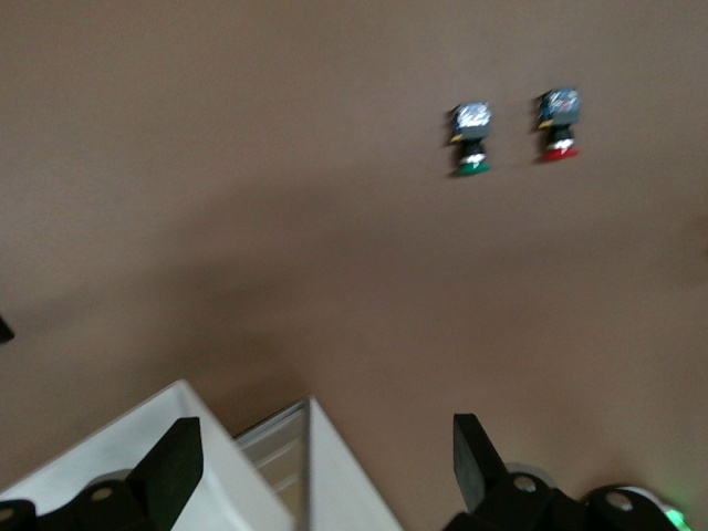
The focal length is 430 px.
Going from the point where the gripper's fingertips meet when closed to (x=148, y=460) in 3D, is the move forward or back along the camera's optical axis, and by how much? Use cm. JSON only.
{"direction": "back", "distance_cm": 4.4}

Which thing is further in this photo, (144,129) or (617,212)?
(617,212)

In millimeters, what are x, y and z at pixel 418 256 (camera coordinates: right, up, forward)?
(79, 14, 544)

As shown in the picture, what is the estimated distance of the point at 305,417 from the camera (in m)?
0.517

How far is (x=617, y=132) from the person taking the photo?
0.532m

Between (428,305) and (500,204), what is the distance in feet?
0.518

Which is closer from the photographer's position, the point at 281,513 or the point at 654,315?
the point at 281,513

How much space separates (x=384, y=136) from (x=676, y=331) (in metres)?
0.493

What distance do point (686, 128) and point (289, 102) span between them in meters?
0.499

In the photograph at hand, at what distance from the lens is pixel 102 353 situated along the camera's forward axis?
0.534 meters

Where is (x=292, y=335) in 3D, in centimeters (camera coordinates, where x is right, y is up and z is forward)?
(-8.2, -8.8, 55.1)

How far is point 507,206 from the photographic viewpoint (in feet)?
1.772

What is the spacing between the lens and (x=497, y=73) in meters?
0.506

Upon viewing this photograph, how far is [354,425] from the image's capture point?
23.00 inches

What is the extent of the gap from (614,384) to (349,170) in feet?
1.581

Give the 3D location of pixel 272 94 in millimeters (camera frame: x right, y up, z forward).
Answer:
(-97, 199, 490)

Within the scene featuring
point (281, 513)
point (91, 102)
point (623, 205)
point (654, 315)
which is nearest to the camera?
point (281, 513)

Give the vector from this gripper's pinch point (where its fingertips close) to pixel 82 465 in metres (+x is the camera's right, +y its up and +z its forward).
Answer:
(-0.199, -0.092, 0.160)

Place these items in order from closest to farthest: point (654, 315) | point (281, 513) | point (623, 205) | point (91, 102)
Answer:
point (281, 513)
point (91, 102)
point (623, 205)
point (654, 315)

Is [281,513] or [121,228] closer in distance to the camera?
[281,513]

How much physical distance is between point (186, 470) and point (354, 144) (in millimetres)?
433

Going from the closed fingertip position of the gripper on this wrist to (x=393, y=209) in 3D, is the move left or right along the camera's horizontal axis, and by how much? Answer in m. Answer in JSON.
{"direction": "right", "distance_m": 0.056}

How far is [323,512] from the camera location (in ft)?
1.225

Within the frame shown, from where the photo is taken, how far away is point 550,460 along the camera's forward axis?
2.052 ft

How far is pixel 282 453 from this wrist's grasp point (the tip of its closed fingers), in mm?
345

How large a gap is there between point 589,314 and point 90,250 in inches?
25.41

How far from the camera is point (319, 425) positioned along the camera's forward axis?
517mm
